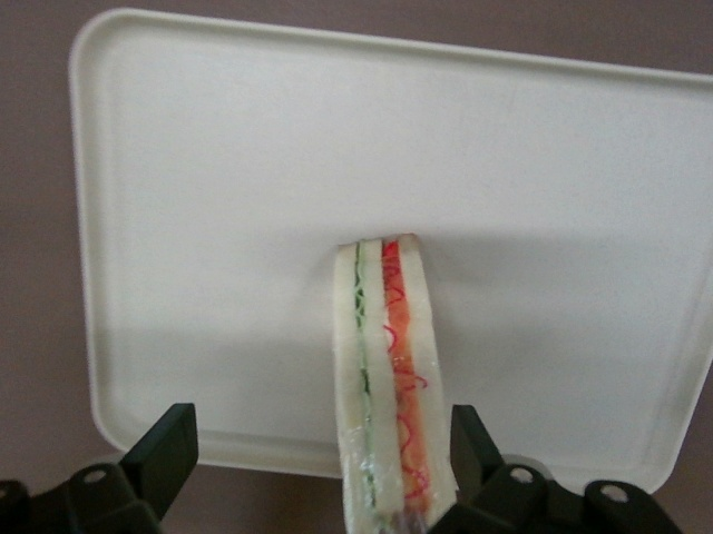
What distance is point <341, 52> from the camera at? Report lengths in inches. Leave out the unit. 9.0
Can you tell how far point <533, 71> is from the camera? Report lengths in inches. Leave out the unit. 9.0
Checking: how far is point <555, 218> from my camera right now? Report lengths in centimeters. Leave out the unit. 25.0
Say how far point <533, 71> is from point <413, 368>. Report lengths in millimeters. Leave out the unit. 169
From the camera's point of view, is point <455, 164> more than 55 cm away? no
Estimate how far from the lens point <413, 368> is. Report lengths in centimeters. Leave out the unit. 18.8
